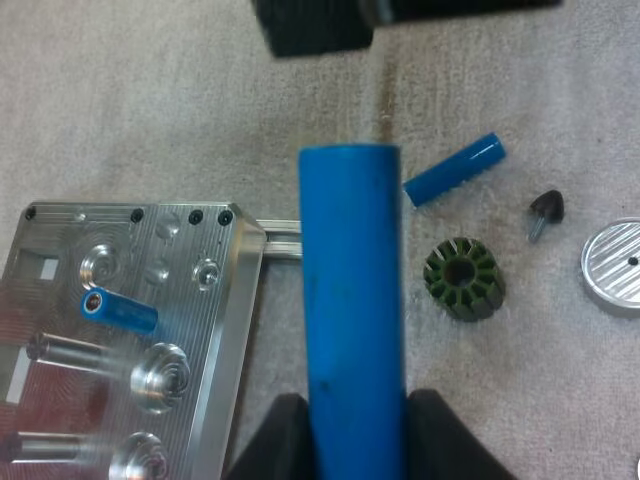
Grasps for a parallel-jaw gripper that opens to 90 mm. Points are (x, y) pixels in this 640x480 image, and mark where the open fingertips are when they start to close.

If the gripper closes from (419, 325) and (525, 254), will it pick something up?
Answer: Yes

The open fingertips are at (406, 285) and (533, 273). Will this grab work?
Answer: Yes

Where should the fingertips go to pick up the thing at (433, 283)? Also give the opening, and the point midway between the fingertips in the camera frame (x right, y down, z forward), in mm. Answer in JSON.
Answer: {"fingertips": [[422, 312], [514, 258]], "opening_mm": 62, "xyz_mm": [80, 21, 362]}

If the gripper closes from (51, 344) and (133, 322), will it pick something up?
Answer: No

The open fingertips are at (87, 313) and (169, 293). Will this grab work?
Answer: Yes

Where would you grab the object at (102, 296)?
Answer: [[114, 346], [139, 283]]

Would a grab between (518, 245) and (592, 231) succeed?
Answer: No

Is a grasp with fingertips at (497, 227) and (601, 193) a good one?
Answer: Yes

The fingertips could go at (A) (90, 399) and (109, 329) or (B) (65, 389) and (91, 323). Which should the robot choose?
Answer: B

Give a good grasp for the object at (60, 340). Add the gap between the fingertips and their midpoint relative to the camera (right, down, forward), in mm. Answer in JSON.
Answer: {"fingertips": [[45, 383], [103, 324]], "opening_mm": 50, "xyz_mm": [-156, 63, 371]}

